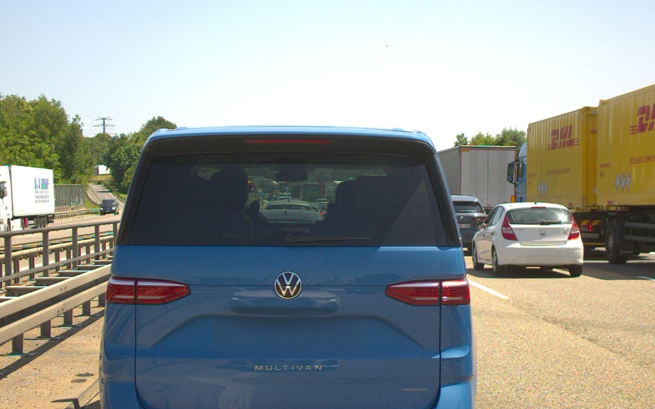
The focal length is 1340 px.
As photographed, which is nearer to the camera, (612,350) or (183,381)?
(183,381)

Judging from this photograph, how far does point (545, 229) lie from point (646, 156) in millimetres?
5276

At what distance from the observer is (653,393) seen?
10.6 m

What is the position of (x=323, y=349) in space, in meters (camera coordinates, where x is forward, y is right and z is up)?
(6.28, -0.02, -0.68)

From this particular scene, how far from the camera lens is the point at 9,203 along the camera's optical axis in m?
73.8

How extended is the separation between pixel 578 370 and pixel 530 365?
1.72 feet

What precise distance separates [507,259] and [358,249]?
21.0 meters

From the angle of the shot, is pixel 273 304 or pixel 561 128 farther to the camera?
pixel 561 128

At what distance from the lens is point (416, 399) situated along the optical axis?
20.5ft

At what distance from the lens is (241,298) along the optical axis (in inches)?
244

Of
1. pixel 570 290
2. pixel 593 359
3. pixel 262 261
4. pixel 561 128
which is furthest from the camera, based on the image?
pixel 561 128

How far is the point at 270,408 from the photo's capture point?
621 cm

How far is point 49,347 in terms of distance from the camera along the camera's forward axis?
41.6 feet

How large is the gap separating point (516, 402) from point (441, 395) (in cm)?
395

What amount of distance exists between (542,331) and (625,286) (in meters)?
8.64

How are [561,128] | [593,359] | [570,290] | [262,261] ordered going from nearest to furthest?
1. [262,261]
2. [593,359]
3. [570,290]
4. [561,128]

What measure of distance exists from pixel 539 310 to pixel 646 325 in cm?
237

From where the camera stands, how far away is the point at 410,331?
20.4ft

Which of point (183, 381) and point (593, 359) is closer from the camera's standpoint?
point (183, 381)

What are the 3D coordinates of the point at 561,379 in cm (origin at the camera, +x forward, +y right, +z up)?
(1135, 198, -147)

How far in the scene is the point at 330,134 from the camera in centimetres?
673

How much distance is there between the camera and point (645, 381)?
11.3 meters

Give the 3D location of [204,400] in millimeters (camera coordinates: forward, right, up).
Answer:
(6206, -569, -907)
